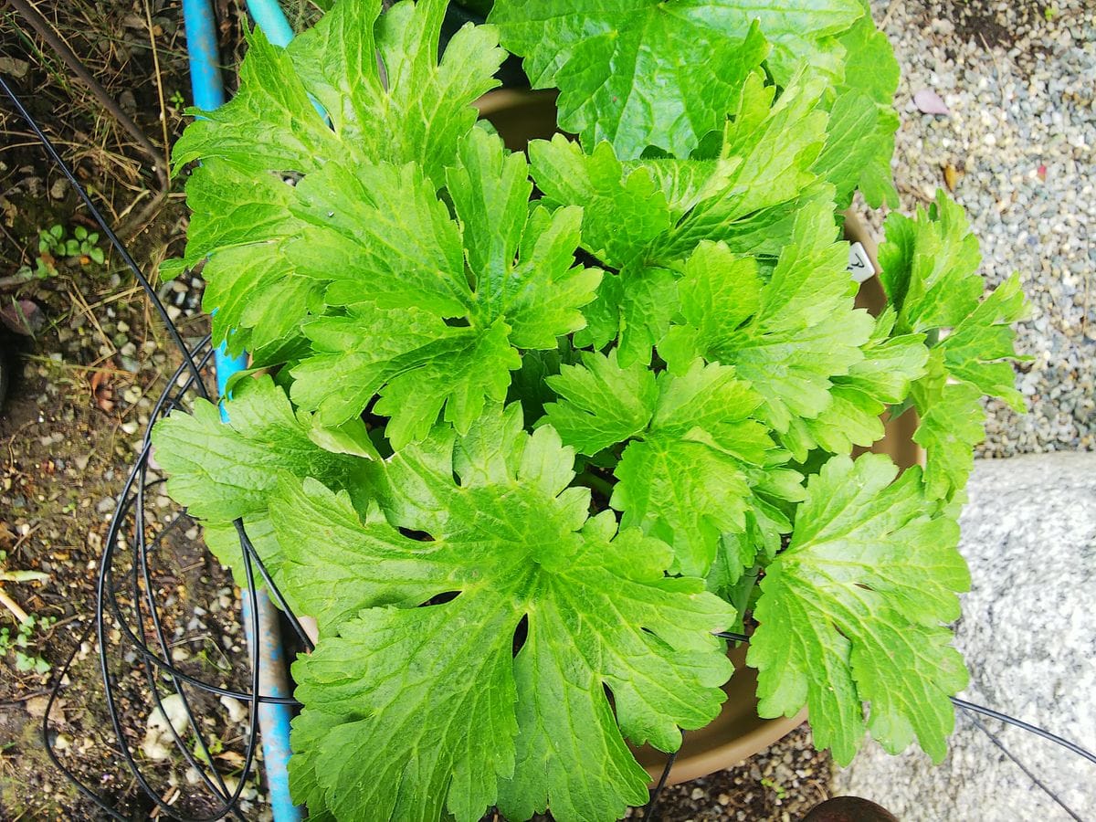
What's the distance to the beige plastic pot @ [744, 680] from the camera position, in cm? I'd estimate 61.2 cm.
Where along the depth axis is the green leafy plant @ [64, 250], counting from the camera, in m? About 0.764 m from the camera.
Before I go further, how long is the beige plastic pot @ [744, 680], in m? around 0.328 m
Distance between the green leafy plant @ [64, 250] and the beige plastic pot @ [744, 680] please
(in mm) Roughly 473 mm.
